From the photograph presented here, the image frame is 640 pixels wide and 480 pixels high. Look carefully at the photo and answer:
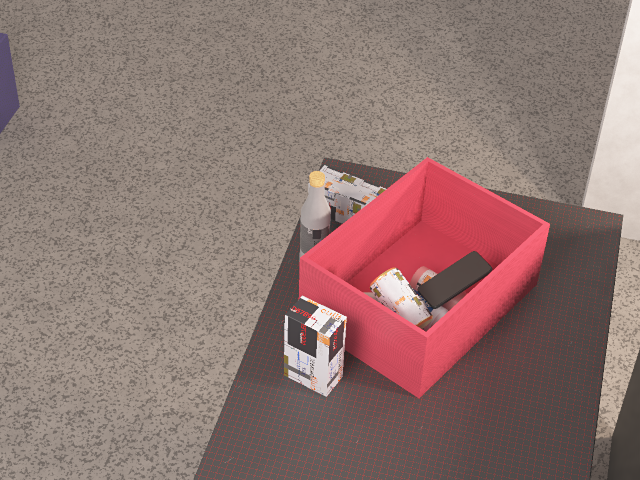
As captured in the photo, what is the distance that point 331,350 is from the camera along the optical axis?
225.4 cm

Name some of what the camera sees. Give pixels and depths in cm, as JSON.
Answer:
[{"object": "can", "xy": [400, 297], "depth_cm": 234.5}, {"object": "phone", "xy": [454, 279], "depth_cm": 243.6}]

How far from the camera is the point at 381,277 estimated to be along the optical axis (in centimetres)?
235.7

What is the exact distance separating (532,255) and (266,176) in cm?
161.5

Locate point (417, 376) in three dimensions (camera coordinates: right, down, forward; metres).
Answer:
(0.179, 0.251, 2.303)

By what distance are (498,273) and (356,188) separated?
0.43 meters

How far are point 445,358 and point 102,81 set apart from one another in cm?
229.0

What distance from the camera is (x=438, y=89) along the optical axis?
14.099ft

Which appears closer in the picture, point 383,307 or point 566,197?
point 383,307

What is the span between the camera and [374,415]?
2.31 meters

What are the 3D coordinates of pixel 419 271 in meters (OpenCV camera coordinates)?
(0.199, 0.063, 2.497)

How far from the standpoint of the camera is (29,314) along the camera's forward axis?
348.6 centimetres

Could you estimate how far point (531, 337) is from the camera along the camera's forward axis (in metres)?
2.46

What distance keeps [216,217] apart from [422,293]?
146.2 cm

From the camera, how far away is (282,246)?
3.71 meters

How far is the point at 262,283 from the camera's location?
11.815 feet

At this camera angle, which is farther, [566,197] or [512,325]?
[566,197]

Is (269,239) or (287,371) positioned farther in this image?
(269,239)
